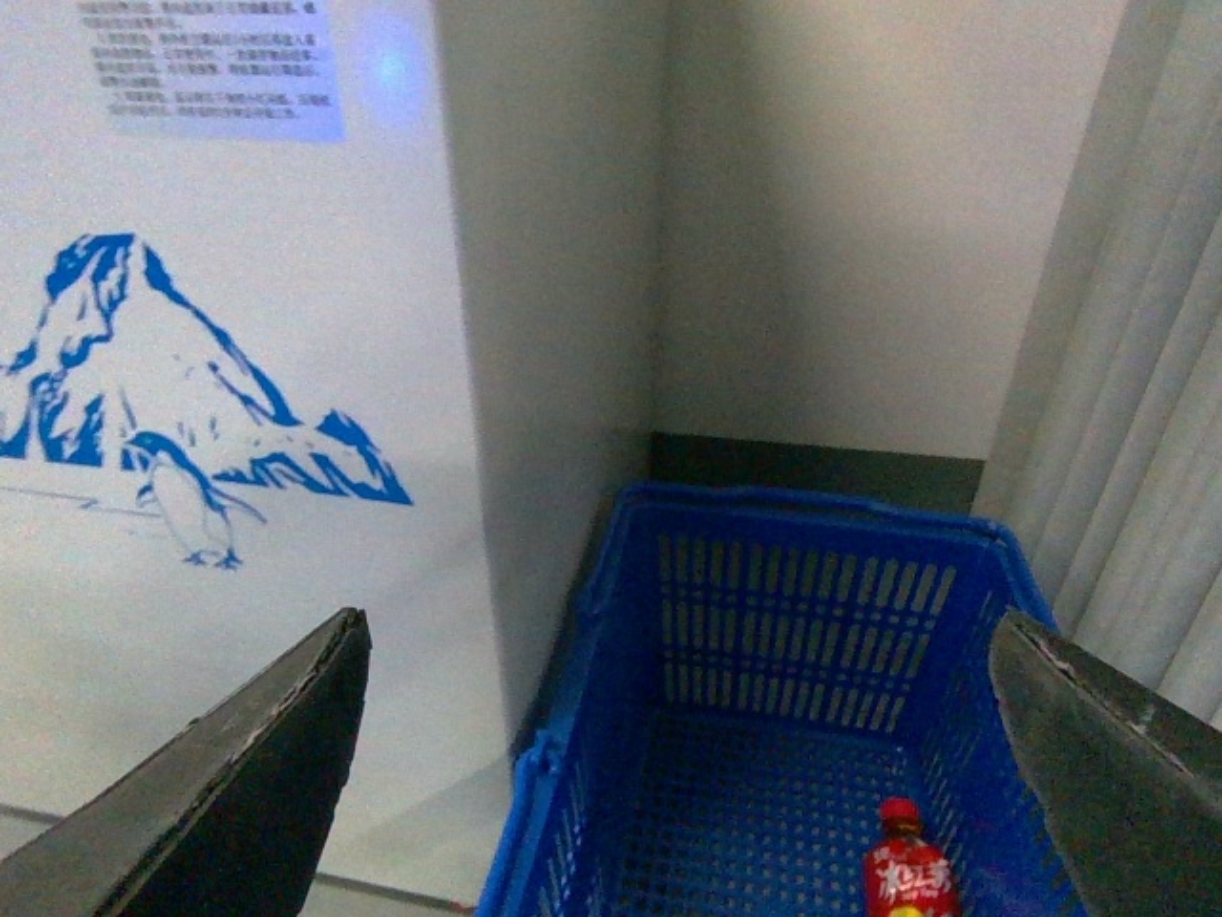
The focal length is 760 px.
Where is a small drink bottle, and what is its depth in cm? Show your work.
Position in the image: (915, 877)
Edge pixels: (865, 856), (944, 856)
Apparent span = 944 - 865 = 79 px
True span ≈ 6.0 cm
Distance from the camera = focal length × true span / apparent span = 760 × 6.0 / 79 = 57.7 cm
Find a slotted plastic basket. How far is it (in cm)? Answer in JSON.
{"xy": [802, 612], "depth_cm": 68.9}
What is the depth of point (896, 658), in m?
0.69
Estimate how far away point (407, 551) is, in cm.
37.0
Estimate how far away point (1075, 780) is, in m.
0.08
